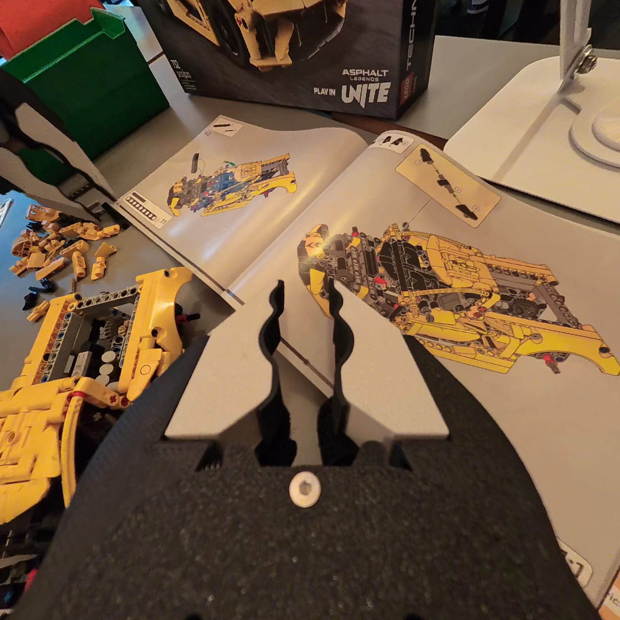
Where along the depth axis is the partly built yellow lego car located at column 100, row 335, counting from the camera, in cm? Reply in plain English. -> Measured from the camera, the partly built yellow lego car located at column 100, row 335 is 20.2 centimetres away.
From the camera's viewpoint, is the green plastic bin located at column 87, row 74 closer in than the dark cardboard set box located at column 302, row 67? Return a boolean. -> False
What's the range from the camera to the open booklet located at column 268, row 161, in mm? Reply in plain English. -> From where the picture was taken, the open booklet located at column 268, row 161 is about 273 millimetres away.
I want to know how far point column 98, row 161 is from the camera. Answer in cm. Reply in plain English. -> In camera coordinates, point column 98, row 161 has a depth of 41.5 centimetres.
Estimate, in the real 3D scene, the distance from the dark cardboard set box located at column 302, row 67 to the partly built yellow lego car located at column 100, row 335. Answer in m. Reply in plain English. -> A straight line from the dark cardboard set box located at column 302, row 67 to the partly built yellow lego car located at column 100, row 335 would be 0.330 metres long.
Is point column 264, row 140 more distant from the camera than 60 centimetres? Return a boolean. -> False
